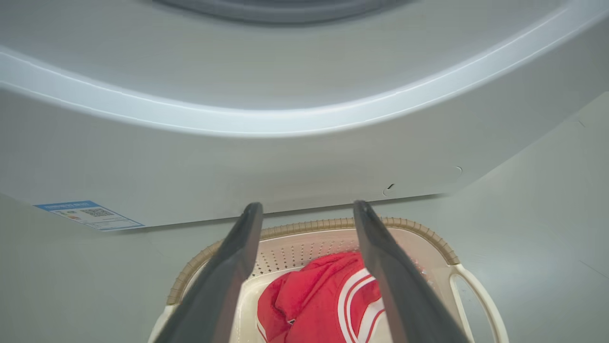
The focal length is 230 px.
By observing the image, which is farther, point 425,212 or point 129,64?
point 425,212

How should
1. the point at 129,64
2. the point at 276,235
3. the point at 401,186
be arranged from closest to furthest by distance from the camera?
the point at 129,64, the point at 276,235, the point at 401,186

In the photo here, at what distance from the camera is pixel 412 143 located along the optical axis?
0.21 m

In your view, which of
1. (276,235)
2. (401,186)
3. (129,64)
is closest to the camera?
(129,64)

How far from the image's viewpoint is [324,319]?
21.9 cm

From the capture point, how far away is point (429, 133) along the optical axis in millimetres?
200

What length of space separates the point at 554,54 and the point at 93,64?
0.28 metres

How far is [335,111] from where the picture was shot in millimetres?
175

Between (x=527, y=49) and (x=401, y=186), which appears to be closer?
(x=527, y=49)

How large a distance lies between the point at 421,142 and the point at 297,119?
11.9 centimetres

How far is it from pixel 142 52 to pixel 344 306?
0.819ft

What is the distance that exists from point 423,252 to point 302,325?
139 mm

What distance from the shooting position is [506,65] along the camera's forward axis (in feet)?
0.49

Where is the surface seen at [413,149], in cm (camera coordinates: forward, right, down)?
(22.1, 10.3, -3.1)

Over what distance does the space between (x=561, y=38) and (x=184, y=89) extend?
238 millimetres

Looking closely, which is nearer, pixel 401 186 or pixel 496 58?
pixel 496 58

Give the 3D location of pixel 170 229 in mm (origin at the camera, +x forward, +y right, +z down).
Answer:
(318, -185, 66)

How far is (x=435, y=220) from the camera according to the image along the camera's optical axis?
40.1 centimetres

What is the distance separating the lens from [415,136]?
20.0 cm

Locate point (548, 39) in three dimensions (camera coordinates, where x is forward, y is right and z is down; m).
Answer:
(0.136, 0.152, -0.089)

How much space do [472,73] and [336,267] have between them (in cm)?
20.0

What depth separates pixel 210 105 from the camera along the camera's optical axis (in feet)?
0.52

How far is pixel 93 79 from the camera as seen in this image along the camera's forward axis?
0.13 metres
